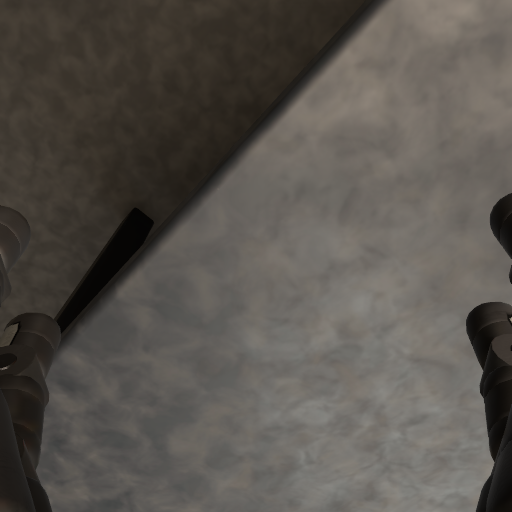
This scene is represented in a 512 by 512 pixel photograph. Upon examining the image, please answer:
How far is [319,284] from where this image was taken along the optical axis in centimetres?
42.4

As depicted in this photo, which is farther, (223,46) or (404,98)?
(223,46)

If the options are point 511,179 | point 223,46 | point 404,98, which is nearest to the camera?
point 404,98

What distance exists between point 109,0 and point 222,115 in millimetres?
350

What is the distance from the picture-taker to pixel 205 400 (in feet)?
1.620

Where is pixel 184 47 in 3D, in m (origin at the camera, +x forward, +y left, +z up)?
(1.036, 0.168, 0.489)

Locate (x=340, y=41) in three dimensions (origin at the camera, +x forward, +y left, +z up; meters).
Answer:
(0.331, -0.063, 0.161)

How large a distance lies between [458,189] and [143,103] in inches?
35.60

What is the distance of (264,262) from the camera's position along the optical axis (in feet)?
1.354

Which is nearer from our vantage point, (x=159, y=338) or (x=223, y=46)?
(x=159, y=338)

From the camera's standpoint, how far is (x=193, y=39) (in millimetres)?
1028

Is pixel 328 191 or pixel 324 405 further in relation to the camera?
pixel 324 405

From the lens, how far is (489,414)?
0.108 metres

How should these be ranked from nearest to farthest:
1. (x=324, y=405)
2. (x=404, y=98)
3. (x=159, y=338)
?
1. (x=404, y=98)
2. (x=159, y=338)
3. (x=324, y=405)

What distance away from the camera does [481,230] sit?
39.7cm

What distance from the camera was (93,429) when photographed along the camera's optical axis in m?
0.515

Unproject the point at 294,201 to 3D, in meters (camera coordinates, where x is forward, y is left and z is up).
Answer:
(0.385, -0.034, 0.047)

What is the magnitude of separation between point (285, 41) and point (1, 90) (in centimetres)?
70.0

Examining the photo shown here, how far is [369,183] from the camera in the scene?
0.377 meters

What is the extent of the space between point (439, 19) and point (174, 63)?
2.792 ft

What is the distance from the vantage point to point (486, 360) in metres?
0.124

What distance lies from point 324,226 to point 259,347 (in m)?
0.149

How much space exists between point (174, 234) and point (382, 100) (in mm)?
208
